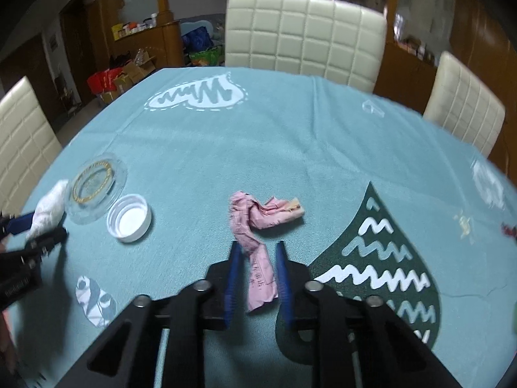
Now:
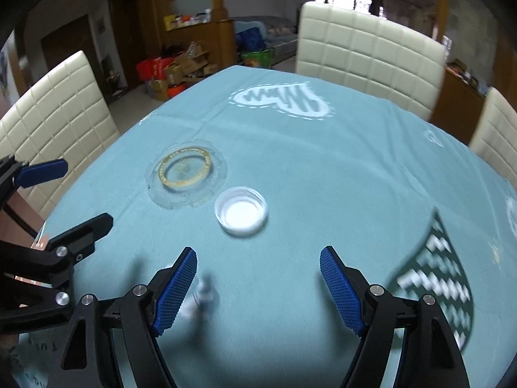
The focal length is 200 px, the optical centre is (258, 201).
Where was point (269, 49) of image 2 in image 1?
[216, 47]
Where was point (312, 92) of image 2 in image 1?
[230, 81]
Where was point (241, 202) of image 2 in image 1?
[133, 208]
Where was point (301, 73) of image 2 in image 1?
[228, 65]
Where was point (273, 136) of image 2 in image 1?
[174, 135]
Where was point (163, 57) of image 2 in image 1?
[111, 68]
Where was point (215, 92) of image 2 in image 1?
[135, 100]
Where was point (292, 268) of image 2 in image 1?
[175, 273]
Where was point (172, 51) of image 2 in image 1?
[120, 61]
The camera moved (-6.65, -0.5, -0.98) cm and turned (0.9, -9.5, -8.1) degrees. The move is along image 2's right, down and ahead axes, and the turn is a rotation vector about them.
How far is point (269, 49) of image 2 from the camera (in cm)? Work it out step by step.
In image 1: (216, 47)
Lens distortion: too large to triangulate
Depth: about 202.9 cm
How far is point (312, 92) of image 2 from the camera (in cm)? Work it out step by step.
In image 1: (230, 81)
Lens distortion: too large to triangulate
Depth: about 31.1 cm
